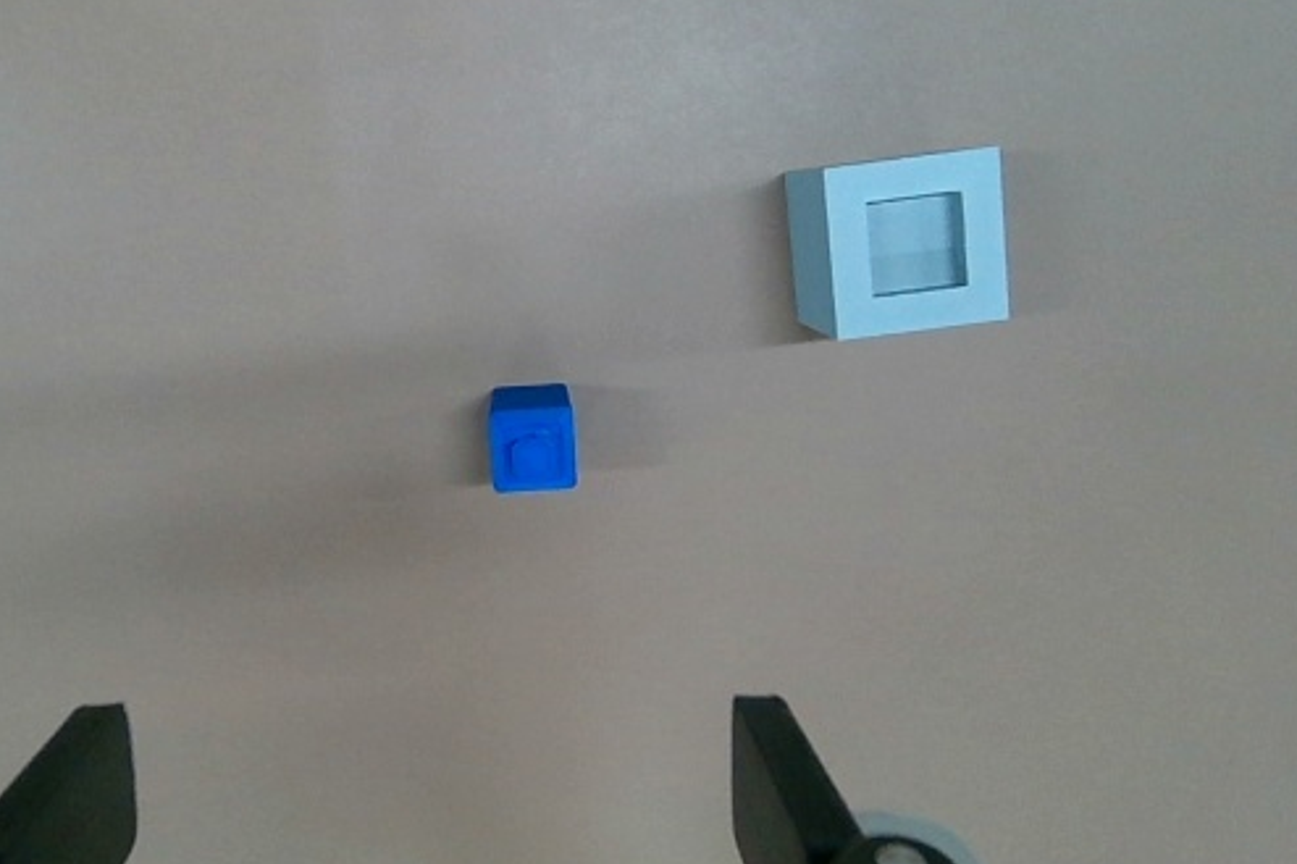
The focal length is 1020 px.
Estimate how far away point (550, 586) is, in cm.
63.6
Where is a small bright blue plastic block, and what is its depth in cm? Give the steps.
Location: (531, 421)
Opposite edges: (488, 440), (572, 436)
Apparent size = sqrt((572 - 488)^2 + (440 - 436)^2) = 84 px
Real size ≈ 4.7 cm
Distance from the camera = focal length * real size / apparent size = 1020 * 4.7 / 84 = 57.1 cm
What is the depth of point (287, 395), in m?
0.622
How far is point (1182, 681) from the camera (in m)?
0.637
